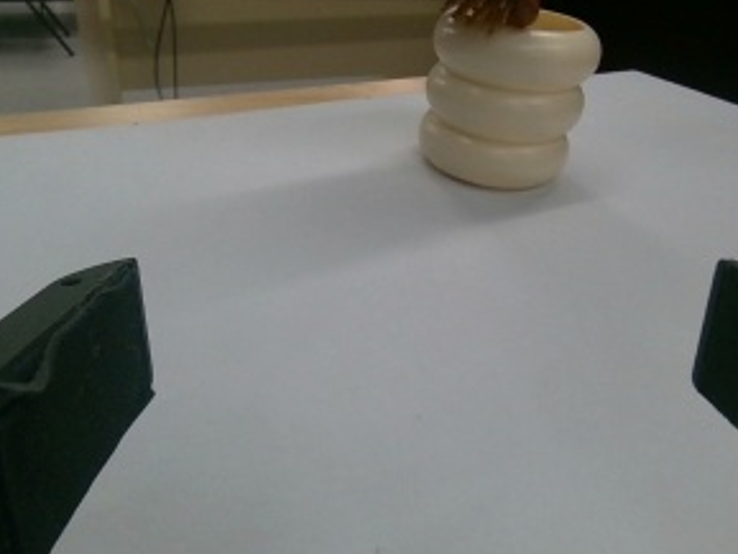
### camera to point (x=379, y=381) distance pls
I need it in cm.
It's 21.6 centimeters away.

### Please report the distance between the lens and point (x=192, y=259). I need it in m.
Approximately 0.270 meters.

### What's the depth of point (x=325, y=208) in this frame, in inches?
The depth is 12.8 inches.

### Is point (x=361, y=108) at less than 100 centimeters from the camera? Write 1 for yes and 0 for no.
1

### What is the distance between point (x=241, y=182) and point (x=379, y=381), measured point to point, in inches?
My estimate is 7.1 inches.

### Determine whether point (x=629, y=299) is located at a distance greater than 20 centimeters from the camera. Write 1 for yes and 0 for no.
1

